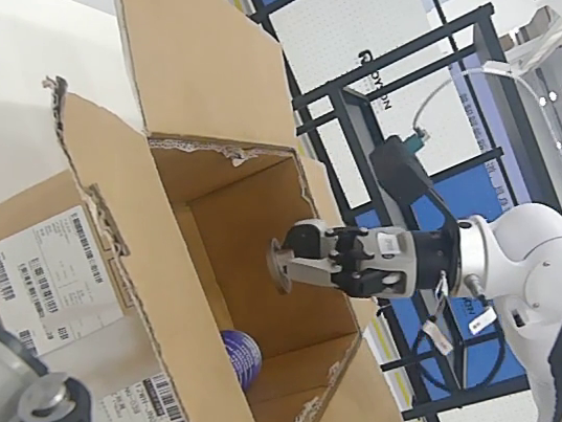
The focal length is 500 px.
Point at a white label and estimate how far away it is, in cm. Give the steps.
Pixel: (48, 280)
Endpoints: (26, 229), (75, 338)
Size in pixels = sqrt((75 - 26)^2 + (338 - 229)^2) = 120 px
Real size ≈ 7.6 cm
Distance from the camera = focal length * real size / size in pixels = 500 * 7.6 / 120 = 31.7 cm
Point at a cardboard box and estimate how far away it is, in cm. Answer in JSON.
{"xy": [313, 409], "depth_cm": 40.8}
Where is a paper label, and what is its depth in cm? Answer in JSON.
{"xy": [145, 414], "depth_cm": 30.9}
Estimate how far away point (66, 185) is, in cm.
30.7
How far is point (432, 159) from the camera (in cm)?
322.9
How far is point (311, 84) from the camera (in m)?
3.304
